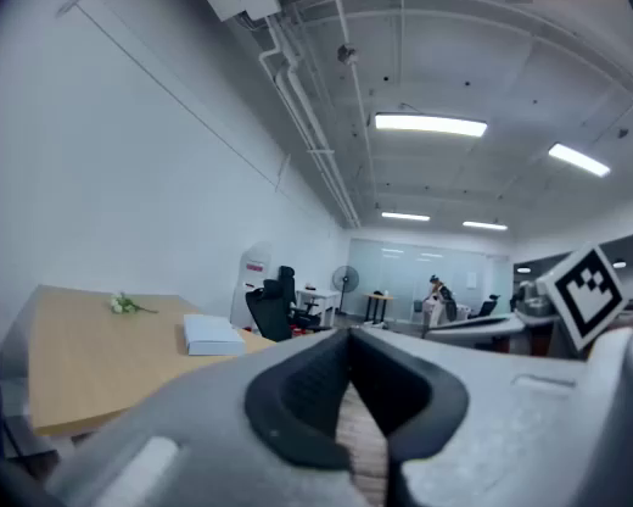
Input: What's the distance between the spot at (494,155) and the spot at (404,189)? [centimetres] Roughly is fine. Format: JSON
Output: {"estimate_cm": 231}
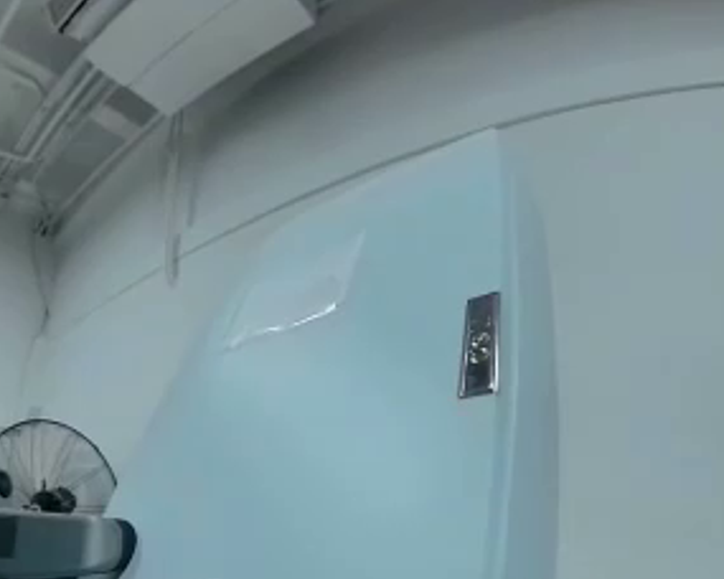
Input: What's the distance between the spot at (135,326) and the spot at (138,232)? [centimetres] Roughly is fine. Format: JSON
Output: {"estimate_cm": 59}
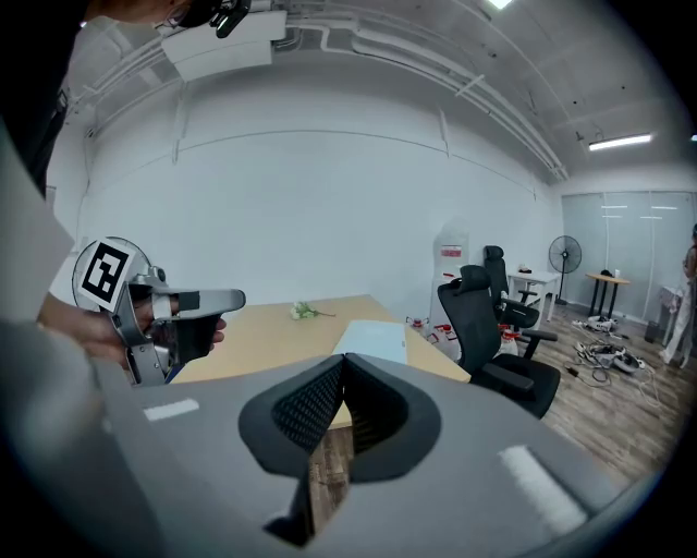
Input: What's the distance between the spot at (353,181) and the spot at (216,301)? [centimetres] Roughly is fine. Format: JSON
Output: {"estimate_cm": 134}
